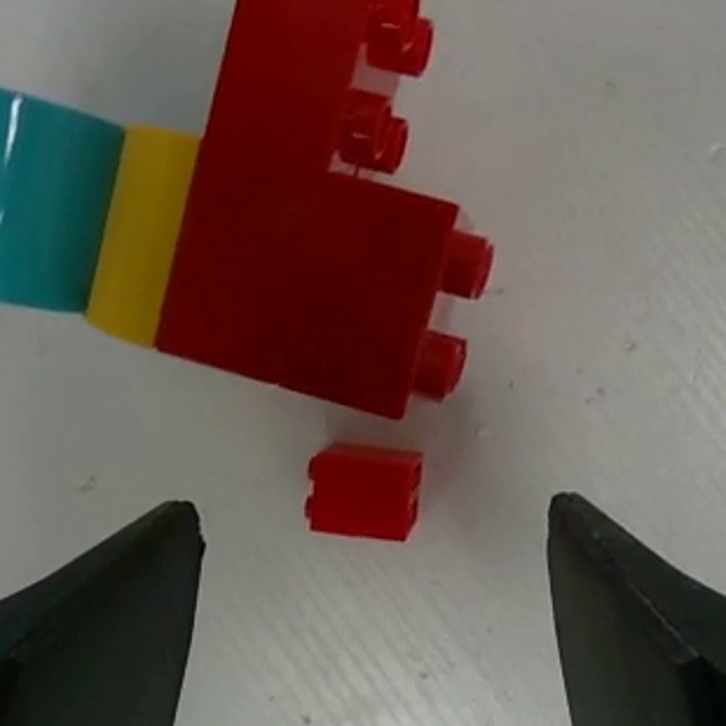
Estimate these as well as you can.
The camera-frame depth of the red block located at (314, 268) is 13.0cm.
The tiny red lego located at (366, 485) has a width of 2.1cm.
